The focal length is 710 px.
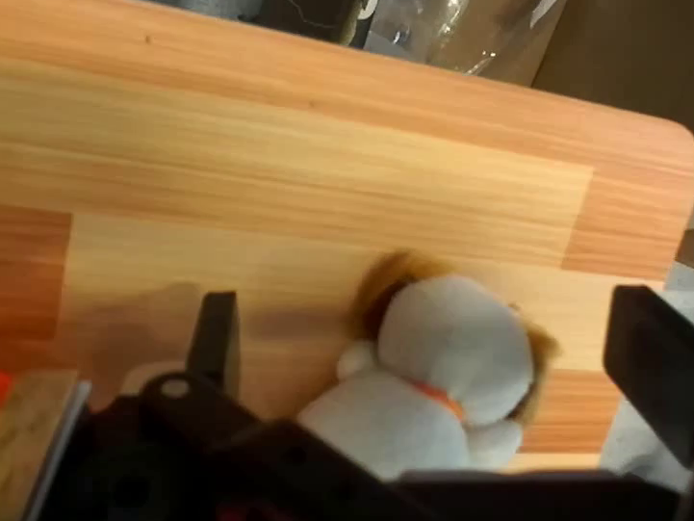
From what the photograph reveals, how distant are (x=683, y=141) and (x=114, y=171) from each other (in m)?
0.158

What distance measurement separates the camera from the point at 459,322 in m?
0.175

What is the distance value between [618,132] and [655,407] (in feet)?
0.270

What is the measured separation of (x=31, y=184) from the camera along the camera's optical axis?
0.144 m

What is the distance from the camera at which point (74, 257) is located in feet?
0.500

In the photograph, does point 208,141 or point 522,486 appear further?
point 208,141

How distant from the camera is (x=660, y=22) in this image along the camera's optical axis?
706 millimetres

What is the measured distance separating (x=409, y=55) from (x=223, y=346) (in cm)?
64.8

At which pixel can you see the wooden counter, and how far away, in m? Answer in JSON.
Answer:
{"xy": [270, 142], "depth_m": 0.160}

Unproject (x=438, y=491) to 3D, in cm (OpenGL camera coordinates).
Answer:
(1.2, -3.0, -9.5)

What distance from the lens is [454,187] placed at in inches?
7.20

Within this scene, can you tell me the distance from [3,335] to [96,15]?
7.2cm

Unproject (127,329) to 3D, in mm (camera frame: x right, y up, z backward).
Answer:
(-51, -16, -163)

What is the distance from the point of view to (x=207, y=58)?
14.9 centimetres

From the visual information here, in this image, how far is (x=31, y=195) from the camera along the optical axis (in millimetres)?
145

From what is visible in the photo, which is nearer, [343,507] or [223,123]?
[343,507]

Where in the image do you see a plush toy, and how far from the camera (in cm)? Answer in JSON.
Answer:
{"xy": [453, 354], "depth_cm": 17.3}

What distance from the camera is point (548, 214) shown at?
198 mm
